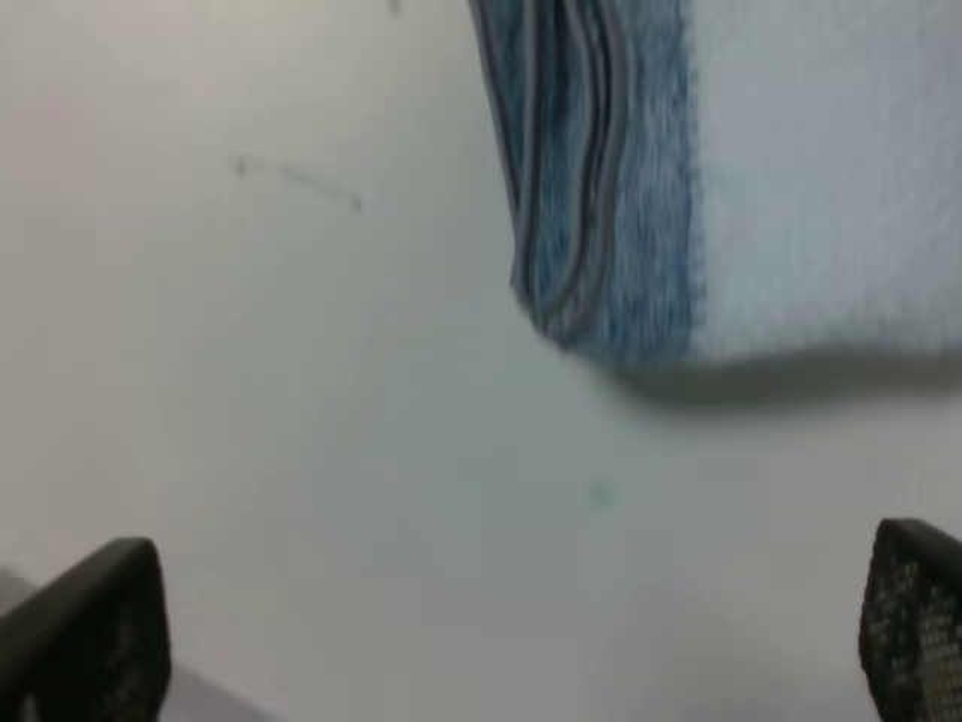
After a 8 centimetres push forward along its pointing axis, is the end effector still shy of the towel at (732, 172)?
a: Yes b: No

a

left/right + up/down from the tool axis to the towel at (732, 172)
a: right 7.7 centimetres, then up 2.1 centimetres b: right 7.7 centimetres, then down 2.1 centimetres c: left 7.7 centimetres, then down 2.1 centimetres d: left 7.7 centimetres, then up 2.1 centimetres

a

